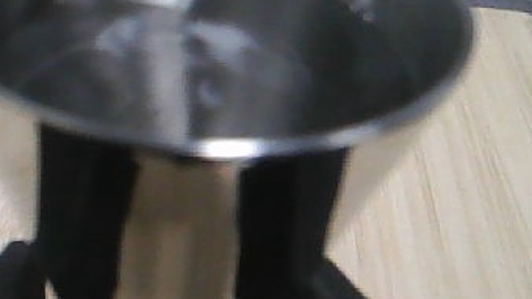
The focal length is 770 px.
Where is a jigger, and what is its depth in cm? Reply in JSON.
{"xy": [201, 60], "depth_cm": 11.2}
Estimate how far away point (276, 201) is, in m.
0.069
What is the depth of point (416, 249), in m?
0.199
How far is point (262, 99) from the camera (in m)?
0.107
